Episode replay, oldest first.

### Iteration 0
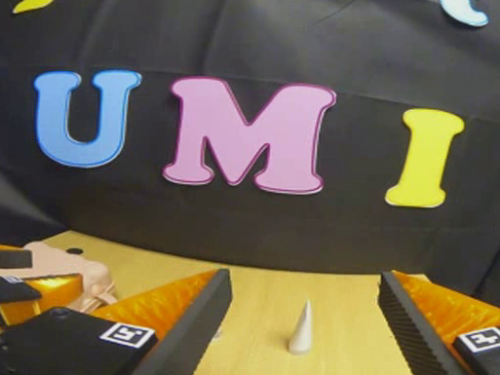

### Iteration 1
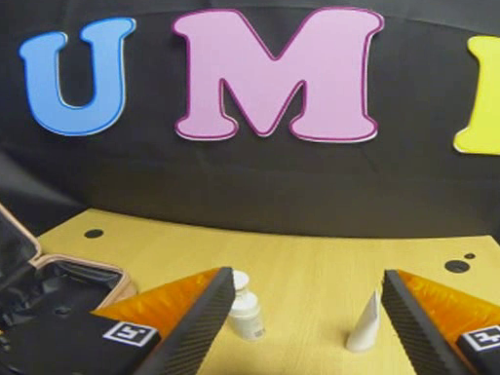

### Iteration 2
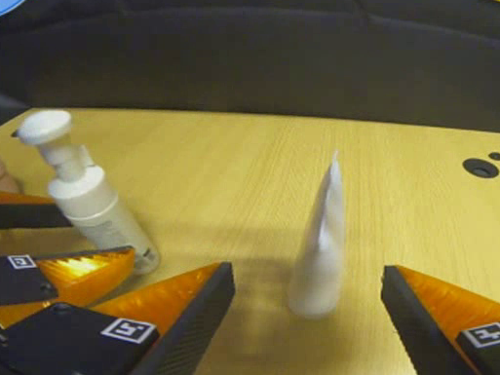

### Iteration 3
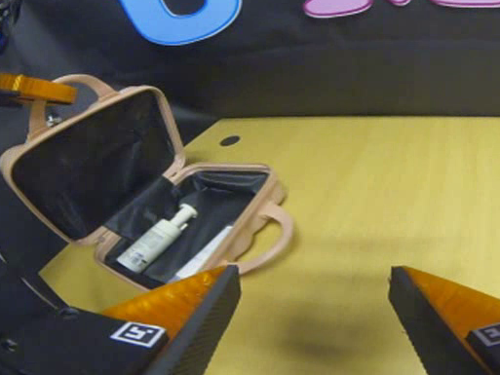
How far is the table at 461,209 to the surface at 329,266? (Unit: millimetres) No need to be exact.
215 millimeters

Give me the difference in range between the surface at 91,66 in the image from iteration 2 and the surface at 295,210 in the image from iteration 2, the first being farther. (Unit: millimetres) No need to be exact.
172 millimeters

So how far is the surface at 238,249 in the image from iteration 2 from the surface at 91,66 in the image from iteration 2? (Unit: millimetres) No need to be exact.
503 millimeters

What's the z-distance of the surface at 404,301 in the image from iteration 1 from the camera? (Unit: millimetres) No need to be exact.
103 millimeters

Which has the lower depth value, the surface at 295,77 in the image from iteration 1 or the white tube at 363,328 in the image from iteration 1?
the white tube at 363,328 in the image from iteration 1

